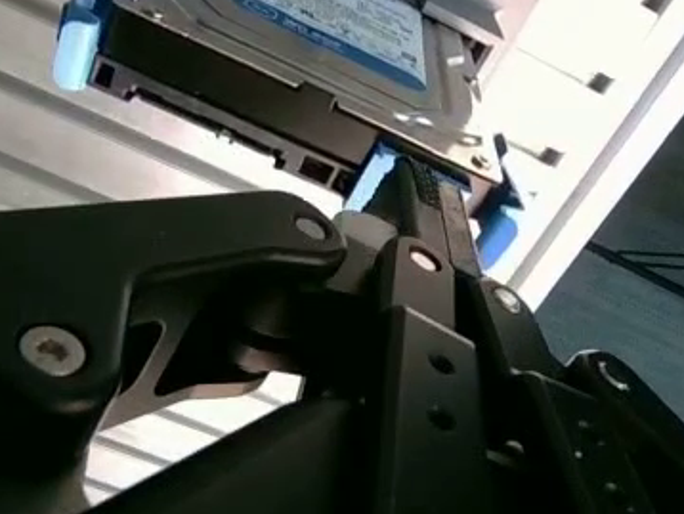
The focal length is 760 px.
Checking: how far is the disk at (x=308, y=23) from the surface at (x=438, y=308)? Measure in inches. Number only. 4.8
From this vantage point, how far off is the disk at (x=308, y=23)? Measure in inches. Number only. 8.1
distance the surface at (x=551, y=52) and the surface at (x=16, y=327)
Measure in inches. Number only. 11.4
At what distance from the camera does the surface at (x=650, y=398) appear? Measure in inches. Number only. 4.4
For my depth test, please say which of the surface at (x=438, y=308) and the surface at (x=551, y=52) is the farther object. surface at (x=551, y=52)
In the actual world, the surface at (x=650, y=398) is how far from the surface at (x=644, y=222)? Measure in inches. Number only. 48.6
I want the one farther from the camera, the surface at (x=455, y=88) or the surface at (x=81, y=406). surface at (x=455, y=88)
